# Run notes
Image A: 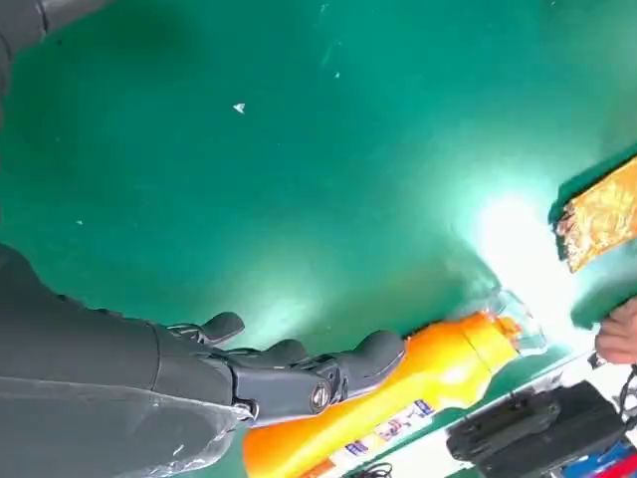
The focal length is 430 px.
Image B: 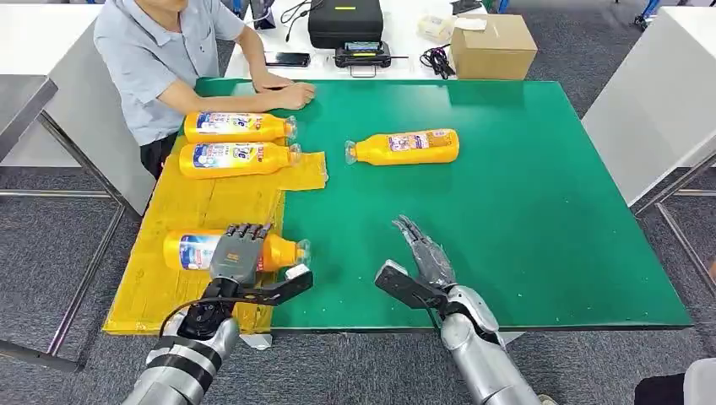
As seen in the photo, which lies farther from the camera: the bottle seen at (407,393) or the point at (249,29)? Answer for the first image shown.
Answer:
The bottle seen at (407,393)
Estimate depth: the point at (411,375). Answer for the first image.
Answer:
About 14.7 inches
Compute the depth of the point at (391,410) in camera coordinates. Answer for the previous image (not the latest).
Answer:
About 14.8 inches
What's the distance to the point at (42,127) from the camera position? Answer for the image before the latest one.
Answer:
About 6.6 inches
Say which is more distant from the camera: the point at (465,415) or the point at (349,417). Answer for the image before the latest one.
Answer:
The point at (465,415)
